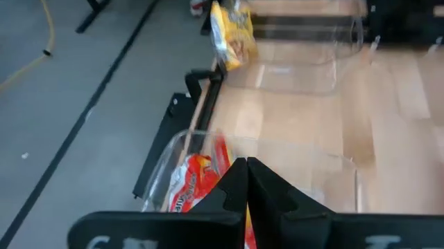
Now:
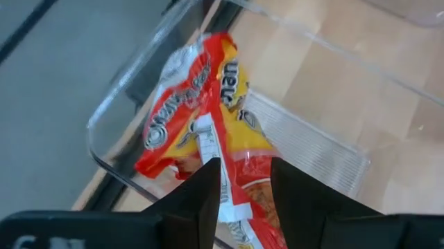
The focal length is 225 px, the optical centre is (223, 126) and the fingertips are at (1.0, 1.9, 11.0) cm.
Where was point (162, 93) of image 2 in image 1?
[173, 197]
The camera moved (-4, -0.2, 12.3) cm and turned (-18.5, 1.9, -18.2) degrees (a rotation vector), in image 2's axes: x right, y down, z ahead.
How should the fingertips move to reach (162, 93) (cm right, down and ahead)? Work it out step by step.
Same point in image 1: (173, 197)
Lens distortion: small, but the point shifts too little to triangulate reliably
Estimated depth ≈ 15.7 cm
Right of the camera = (x − centre x) × depth ÷ focal length = (162 − 223) × 15.7 ÷ 225 = -4.3 cm
Down from the camera = (y − centre y) × depth ÷ focal length = (93 − 126) × 15.7 ÷ 225 = -2.3 cm
From the fingertips = (right, down, depth) − fingertips = (-4.3, -2.3, 15.7) − (1.0, 1.9, 11.0) = (-5.3, -4.2, 4.7) cm
Would closing now pinch that exact spot? no
